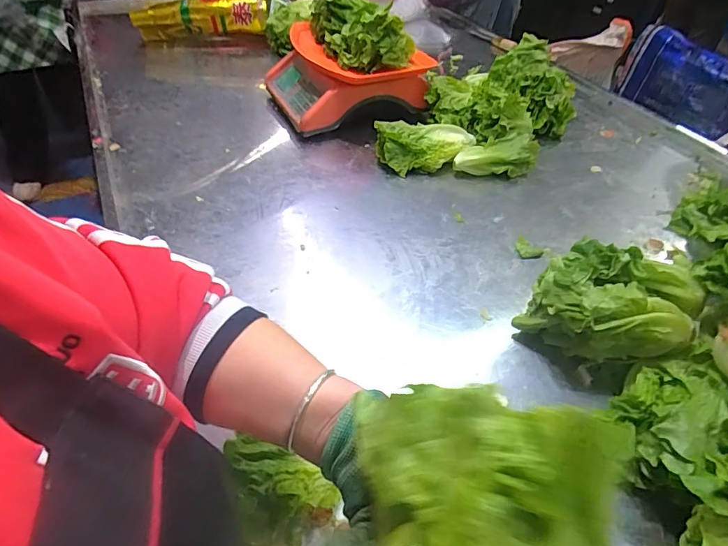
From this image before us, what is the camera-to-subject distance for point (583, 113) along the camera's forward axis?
102.6 cm

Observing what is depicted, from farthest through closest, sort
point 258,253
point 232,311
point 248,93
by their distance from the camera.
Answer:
point 248,93, point 258,253, point 232,311

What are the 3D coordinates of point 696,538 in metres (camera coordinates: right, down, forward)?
(0.272, 0.217, 0.369)

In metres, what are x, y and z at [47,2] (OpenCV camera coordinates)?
(-1.133, -0.971, 1.636)

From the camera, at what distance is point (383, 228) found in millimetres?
715

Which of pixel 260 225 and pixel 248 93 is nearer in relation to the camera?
pixel 260 225

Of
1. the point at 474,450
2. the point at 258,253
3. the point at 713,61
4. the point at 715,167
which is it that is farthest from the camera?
the point at 713,61

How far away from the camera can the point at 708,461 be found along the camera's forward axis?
37.0cm

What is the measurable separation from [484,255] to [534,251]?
80mm

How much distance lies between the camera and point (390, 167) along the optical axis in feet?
2.696

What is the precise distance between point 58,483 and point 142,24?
4.220 feet

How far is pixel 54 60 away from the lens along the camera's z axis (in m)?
1.697

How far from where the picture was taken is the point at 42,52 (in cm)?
168.9

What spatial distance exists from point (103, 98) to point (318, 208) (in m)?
0.586

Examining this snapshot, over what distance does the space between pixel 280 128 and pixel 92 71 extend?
0.488 metres

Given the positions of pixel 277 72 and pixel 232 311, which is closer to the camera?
pixel 232 311

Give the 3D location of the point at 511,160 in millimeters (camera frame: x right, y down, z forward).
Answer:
(272, -208, 823)

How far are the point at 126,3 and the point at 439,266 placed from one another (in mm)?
1386

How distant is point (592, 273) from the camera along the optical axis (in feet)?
1.647

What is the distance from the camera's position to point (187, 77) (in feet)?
3.692

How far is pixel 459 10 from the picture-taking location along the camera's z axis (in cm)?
148.1

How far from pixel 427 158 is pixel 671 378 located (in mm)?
519

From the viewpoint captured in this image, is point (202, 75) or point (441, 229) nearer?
point (441, 229)
